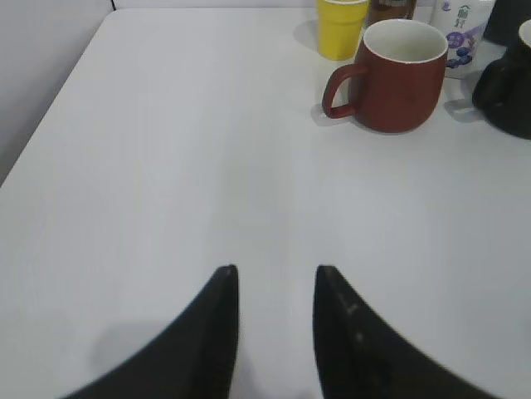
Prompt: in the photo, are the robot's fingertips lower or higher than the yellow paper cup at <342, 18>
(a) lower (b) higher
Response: (a) lower

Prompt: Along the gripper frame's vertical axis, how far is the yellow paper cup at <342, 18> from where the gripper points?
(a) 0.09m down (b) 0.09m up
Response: (b) 0.09m up

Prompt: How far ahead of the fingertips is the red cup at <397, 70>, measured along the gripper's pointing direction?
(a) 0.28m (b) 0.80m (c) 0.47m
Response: (a) 0.28m

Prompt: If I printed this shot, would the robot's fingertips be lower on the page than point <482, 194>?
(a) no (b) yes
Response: (b) yes

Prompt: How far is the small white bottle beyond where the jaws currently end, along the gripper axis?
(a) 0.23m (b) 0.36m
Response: (b) 0.36m

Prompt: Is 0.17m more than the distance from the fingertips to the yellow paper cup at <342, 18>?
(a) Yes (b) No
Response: (b) No

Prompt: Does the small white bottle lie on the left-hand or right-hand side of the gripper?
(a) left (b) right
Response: (b) right

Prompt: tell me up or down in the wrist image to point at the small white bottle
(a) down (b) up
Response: (b) up

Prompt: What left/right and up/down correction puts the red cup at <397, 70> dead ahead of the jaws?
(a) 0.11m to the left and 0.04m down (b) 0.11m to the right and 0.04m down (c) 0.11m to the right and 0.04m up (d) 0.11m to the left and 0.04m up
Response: (c) 0.11m to the right and 0.04m up

